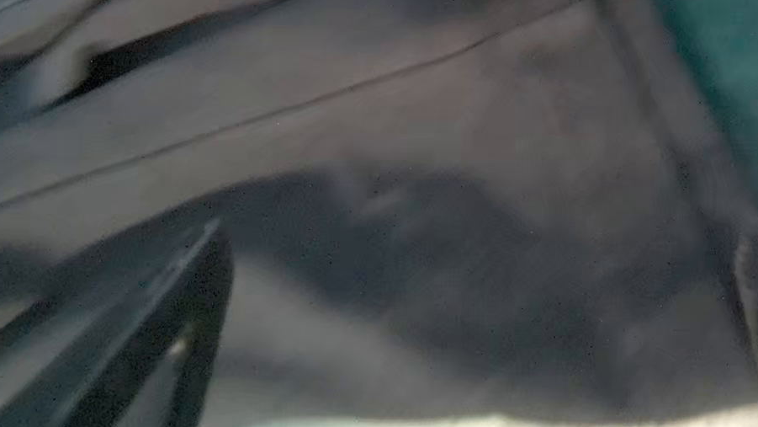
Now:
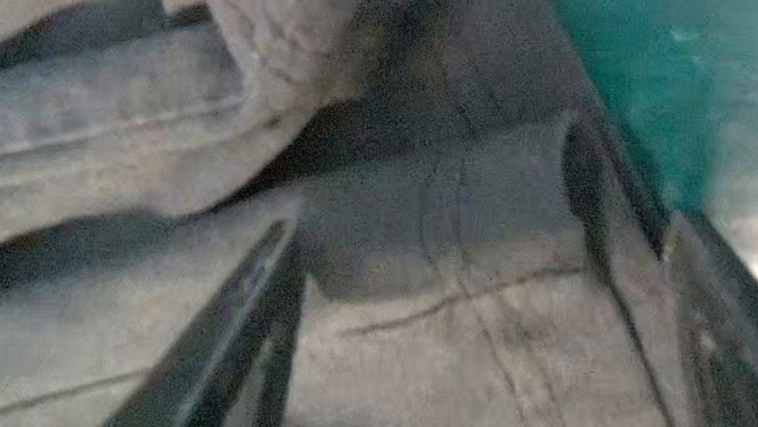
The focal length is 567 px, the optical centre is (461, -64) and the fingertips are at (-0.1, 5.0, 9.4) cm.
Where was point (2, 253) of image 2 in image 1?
[152, 40]
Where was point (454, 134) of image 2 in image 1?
out of view
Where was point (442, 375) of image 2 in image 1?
[483, 104]
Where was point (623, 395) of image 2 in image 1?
[624, 110]
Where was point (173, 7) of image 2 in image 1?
out of view
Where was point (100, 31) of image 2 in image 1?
out of view
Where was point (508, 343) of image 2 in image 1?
[534, 71]
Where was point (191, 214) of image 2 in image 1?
out of view
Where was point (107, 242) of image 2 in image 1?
[233, 17]
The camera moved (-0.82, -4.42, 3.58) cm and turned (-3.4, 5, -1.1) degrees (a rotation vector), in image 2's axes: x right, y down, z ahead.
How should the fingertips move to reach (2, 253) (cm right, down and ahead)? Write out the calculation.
In image 1: (152, 40)
Lens distortion: small
Corrected for the turn = (152, 40) rotated by (3.4, -5, 1.1) degrees = (86, 3)
Shift in y = 3 - 253 = -250 px
Pixels from centre = 3 - (-64) = 67 px
Depth = (focal length · move down - pixels from centre · move ahead) / shift = (567 · (-4.42) - 67 · 3.58) / (-250) = (-2506.14 - 239.86) / (-250) = -2746 / (-250) = 11.0 cm
Right of the camera ≈ -8.9 cm
Down from the camera ≈ 5.8 cm
Offset = (right, down, depth) - fingertips = (-8.9, 5.8, 11.0) - (-0.1, 5.0, 9.4) = (-8.8, 0.8, 1.6) cm
Between the fingers? no
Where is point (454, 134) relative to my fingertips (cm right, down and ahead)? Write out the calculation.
In image 1: out of view, so can't triangulate
Depth by eye ≈ 9.8 cm
Right of the camera ≈ -0.1 cm
Down from the camera ≈ 3.2 cm
Offset = (right, down, depth) - fingertips = (-0.1, 3.2, 9.8) - (-0.1, 5.0, 9.4) = (0.0, -1.8, 0.4) cm
Between the fingers? maybe
